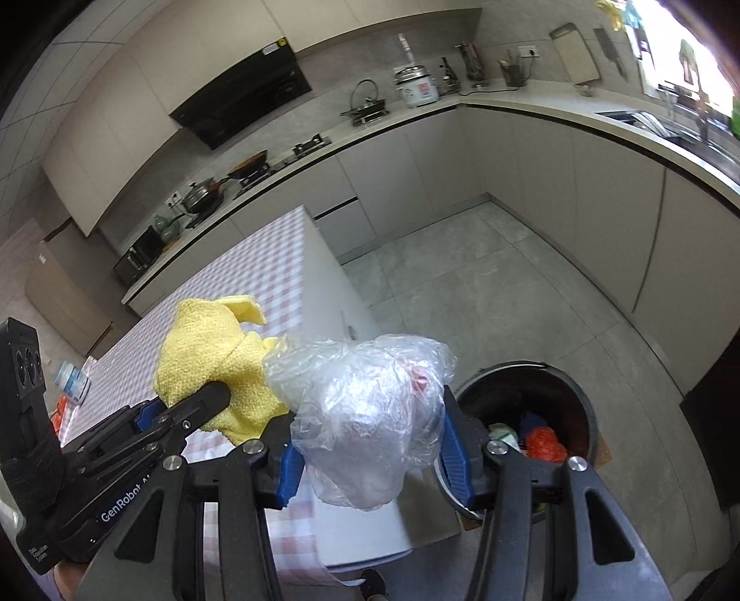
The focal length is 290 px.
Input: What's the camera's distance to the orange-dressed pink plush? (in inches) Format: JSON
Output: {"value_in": null}
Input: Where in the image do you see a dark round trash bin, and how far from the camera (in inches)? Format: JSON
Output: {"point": [532, 416], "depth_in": 17}
